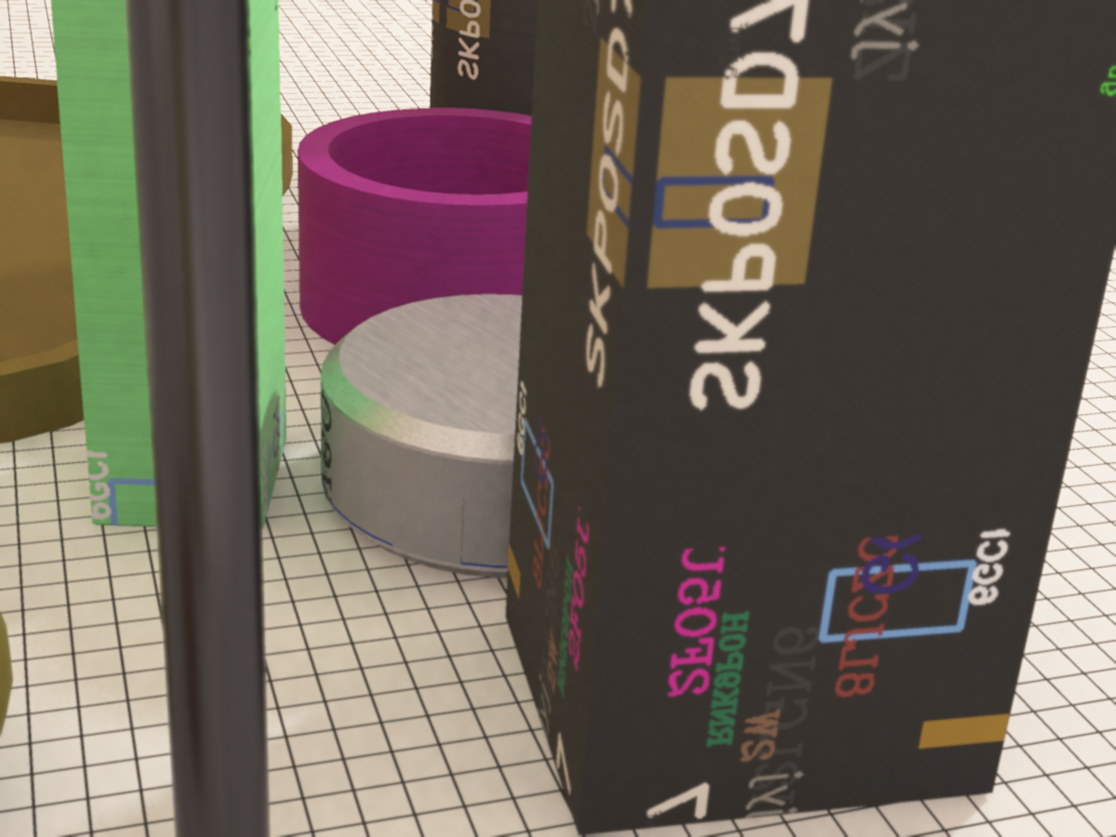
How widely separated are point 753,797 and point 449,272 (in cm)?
19.4

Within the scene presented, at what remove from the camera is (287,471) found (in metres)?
0.386

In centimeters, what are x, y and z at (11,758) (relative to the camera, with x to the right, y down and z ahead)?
(-9.7, 6.0, 28.5)

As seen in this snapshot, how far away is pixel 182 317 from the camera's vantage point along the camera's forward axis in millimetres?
167

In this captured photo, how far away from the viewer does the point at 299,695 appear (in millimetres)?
307

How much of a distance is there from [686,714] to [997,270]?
8.8 cm

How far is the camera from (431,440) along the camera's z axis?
33.4 centimetres

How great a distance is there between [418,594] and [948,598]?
0.119m

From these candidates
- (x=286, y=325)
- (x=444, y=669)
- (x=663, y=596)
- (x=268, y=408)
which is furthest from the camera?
(x=286, y=325)

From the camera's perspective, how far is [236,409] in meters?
0.173

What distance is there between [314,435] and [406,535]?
6.9 cm

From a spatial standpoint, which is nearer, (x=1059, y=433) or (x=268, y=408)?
(x=1059, y=433)

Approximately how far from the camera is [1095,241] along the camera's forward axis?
0.244 meters

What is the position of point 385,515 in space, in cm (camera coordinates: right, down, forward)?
(-3.7, 2.1, 34.6)

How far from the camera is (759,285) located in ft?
0.770

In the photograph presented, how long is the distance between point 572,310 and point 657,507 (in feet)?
0.120

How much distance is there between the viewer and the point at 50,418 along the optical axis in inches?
15.57

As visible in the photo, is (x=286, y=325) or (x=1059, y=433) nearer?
(x=1059, y=433)

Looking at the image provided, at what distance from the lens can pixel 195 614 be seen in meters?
0.183

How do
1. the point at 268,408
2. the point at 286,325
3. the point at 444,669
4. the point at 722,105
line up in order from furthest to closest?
1. the point at 286,325
2. the point at 268,408
3. the point at 444,669
4. the point at 722,105

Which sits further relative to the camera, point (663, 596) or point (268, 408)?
point (268, 408)

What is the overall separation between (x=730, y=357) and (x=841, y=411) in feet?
0.070

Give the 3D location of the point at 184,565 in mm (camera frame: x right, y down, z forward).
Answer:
(-42, 17, 180)
